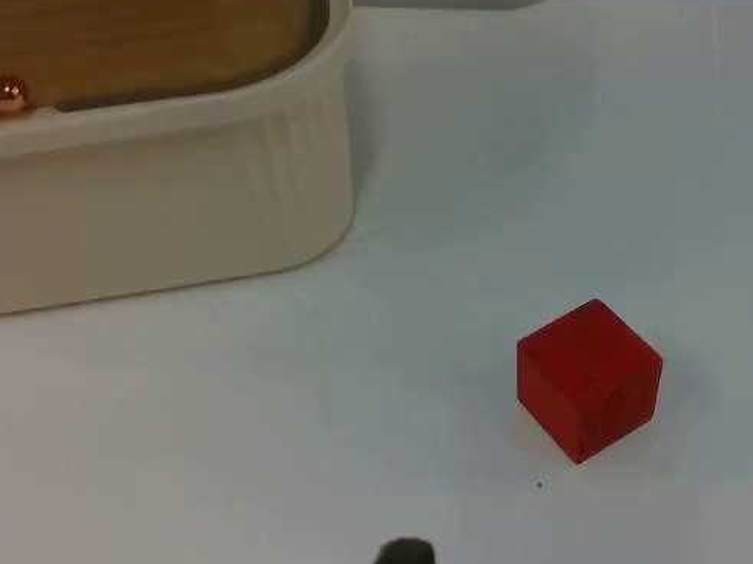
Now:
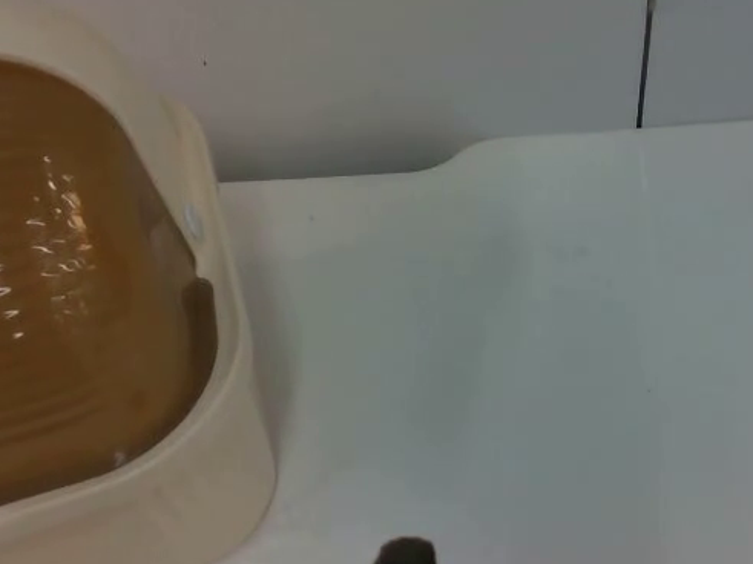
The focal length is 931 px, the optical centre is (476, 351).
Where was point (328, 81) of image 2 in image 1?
out of view
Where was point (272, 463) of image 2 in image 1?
[350, 197]
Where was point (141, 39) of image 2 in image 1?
out of view
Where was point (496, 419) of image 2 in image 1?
[556, 192]
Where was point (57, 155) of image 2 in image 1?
out of view
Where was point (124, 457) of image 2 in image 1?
[240, 83]
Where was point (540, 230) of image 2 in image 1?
[613, 61]
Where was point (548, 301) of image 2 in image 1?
[615, 112]
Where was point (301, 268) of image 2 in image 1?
[390, 71]
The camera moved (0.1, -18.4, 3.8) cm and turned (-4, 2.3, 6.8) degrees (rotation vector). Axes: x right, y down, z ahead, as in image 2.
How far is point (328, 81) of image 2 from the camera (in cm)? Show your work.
In image 1: out of view, so can't triangulate
Estimated depth ≈ 64.2 cm
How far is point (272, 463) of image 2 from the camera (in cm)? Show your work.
In image 1: (350, 197)
Lens distortion: small
With the camera's turn undone = (350, 197) rotated by (4, -2.3, -6.8) degrees = (288, 147)
Shift in y = 147 - 463 = -316 px
Pixels from centre = 147 - 351 = -204 px
Depth = (focal length × move down - pixels from centre × move ahead) / shift = (931 × (-18.4) - (-204) × 3.8) / (-316) = (-17130.4 - (-775.2)) / (-316) = -16355.2 / (-316) = 51.8 cm
